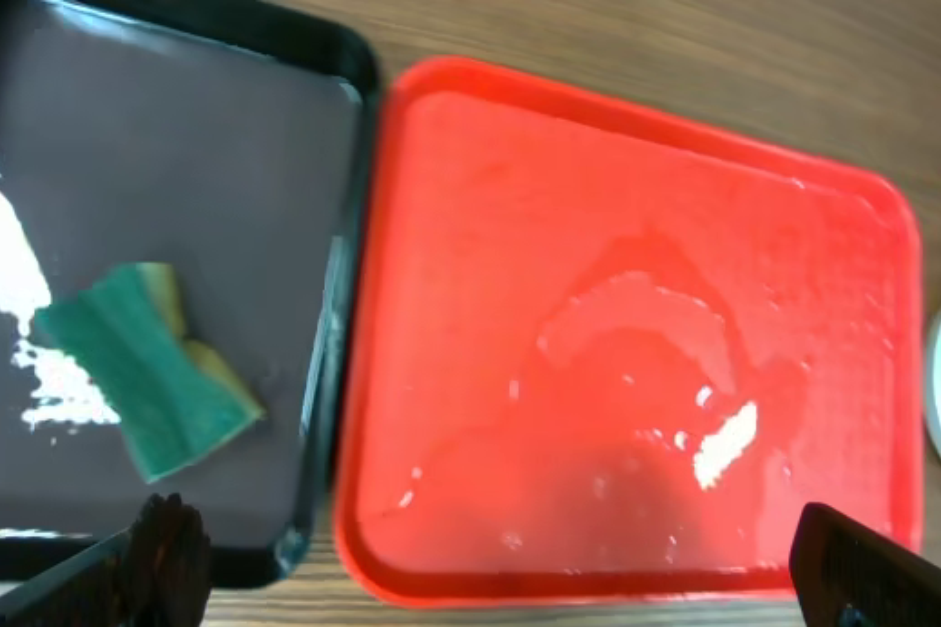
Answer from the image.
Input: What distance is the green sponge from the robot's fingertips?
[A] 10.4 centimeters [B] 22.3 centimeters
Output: [B]
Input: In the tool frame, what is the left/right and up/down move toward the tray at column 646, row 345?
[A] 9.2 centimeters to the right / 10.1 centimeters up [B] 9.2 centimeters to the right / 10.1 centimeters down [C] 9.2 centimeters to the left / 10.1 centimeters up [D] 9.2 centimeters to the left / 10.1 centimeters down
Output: [B]
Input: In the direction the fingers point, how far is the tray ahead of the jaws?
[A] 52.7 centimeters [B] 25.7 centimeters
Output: [B]
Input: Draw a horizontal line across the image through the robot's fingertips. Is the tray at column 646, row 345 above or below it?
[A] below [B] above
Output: [B]
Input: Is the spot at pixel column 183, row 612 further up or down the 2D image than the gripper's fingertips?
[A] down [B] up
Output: [A]
